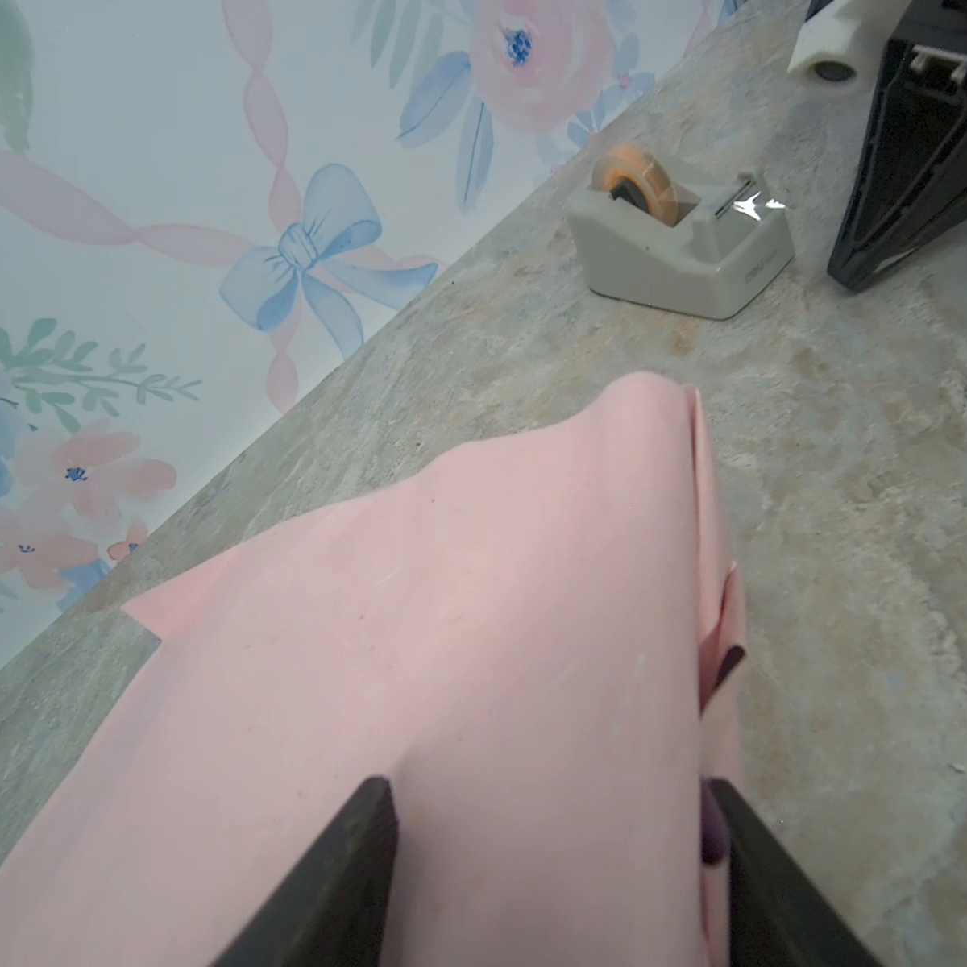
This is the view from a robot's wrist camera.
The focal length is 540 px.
Is the offset between the paper-covered form and the gripper's pointing line at most 2 centimetres? (yes/no)

No

I need the paper-covered form at the grey tape dispenser. Do I move it left or right in the picture?

Right

Looking at this image, if the gripper moves 42 centimetres forward, will the fingertips travel beyond the grey tape dispenser? (yes/no)

Yes

If the grey tape dispenser were slid to the paper-covered form, which way would it move in the image, down or up?

Down

The paper-covered form is fixed. To meet it, should the grey tape dispenser go farther from the camera or closer to the camera? Reply with one of those two words.

Closer

